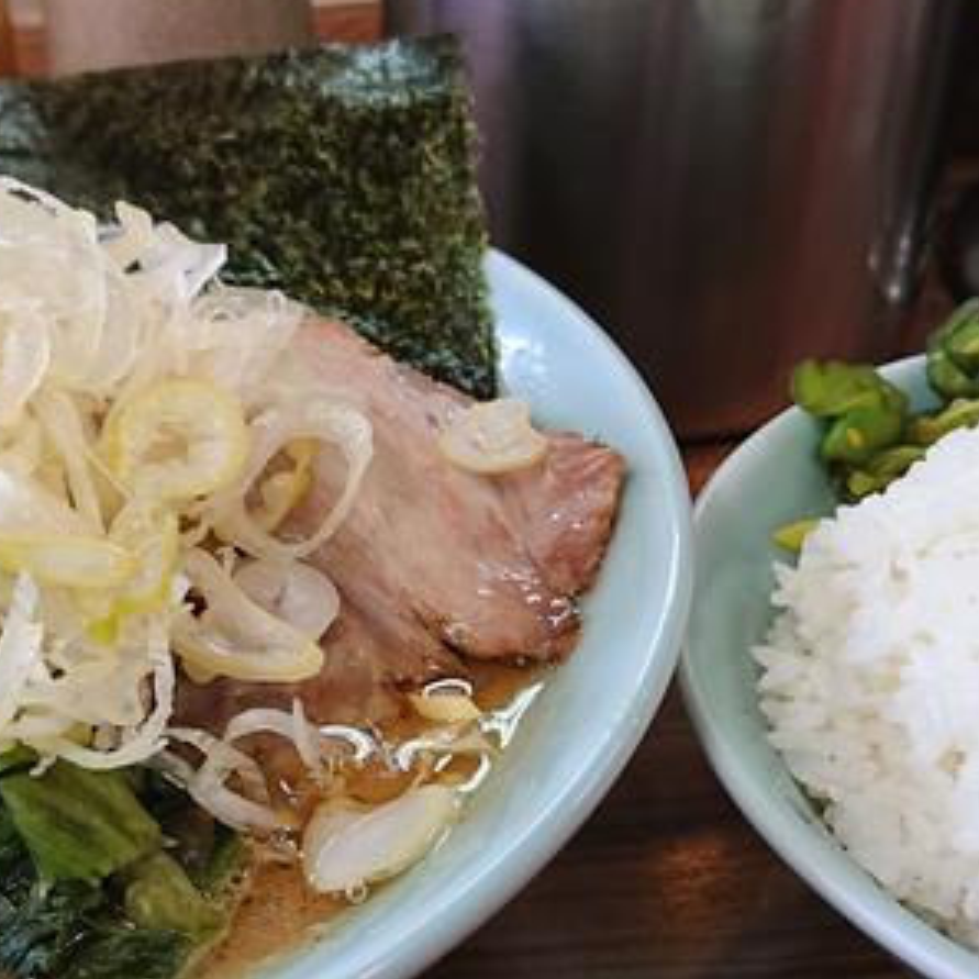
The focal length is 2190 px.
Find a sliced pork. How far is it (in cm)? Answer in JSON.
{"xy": [436, 545], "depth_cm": 30.0}
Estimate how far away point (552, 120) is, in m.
0.358
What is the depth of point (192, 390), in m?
0.281
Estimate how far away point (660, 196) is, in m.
0.361
